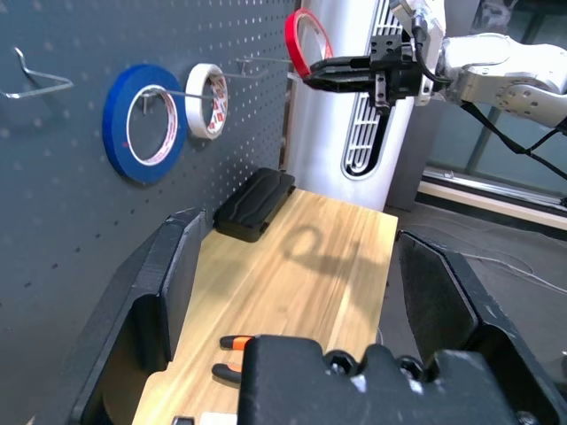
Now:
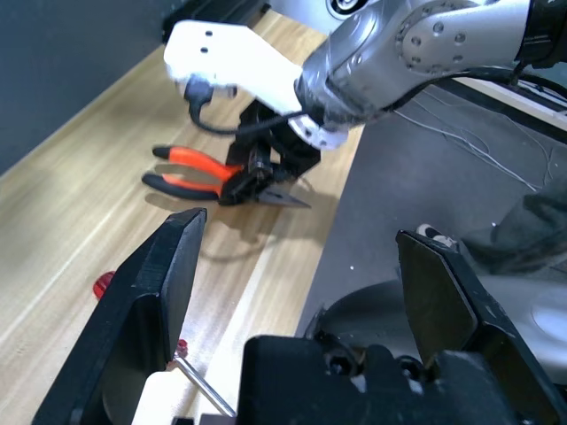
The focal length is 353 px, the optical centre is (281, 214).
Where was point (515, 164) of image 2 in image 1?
[566, 281]
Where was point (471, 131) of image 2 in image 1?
[508, 253]
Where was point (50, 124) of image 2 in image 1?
hidden
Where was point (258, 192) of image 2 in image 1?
hidden
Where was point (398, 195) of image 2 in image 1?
hidden
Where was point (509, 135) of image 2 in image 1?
[550, 252]
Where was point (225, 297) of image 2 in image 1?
out of view
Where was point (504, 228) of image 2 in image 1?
out of view
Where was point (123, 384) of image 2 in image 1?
on the gripper
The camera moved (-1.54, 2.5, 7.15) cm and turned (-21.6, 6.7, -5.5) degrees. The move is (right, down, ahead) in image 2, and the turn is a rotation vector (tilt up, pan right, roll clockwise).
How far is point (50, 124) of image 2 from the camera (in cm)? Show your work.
Match in image 1: hidden, so can't triangulate
Depth by eye ≈ 33.1 cm
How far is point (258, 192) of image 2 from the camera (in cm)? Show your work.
Match in image 1: hidden, so can't triangulate
Depth by eye ≈ 31.5 cm
